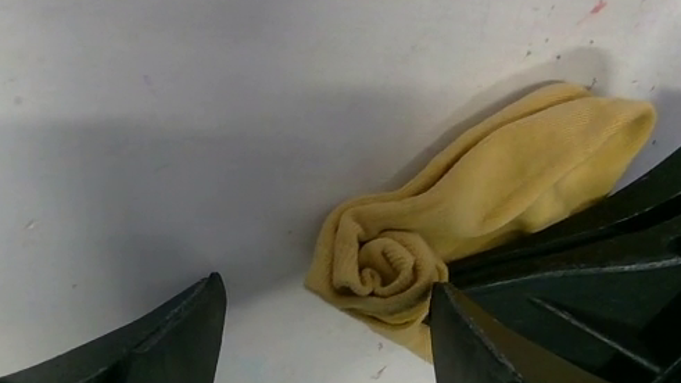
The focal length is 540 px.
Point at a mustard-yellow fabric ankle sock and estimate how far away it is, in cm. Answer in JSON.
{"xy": [548, 154], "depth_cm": 16.0}
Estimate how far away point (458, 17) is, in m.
0.144
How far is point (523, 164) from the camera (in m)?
0.161
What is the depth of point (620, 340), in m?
0.174
